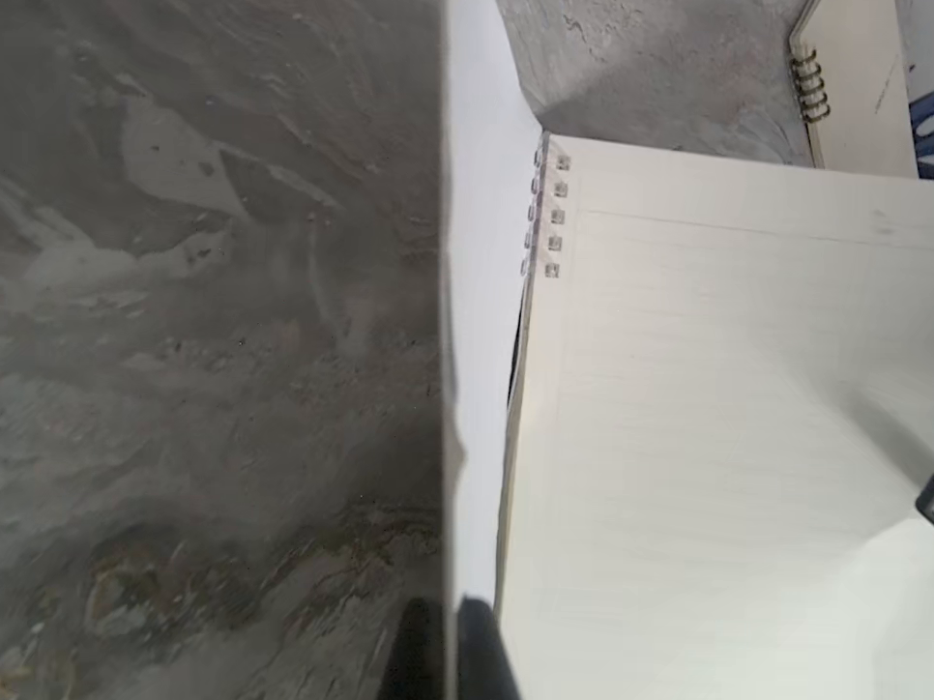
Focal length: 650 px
Judging by eye, the page at pixel 780,323 is 9.0 in from the camera.
From the hand's current position, the page at pixel 780,323 is to the right.
